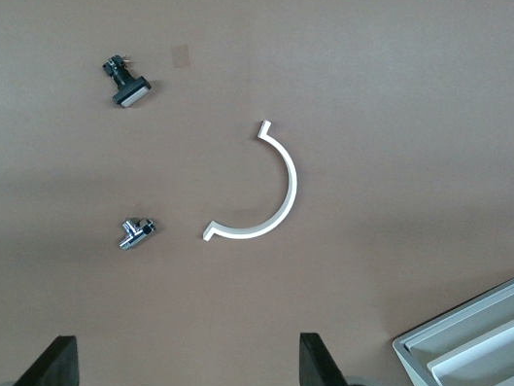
<question>how much the gripper must go left-right, up-down and front-back for touching the white curved strip at [292, 183] in cm? Round it.</question>
<answer>12 centimeters right, 5 centimeters up, 39 centimeters forward</answer>
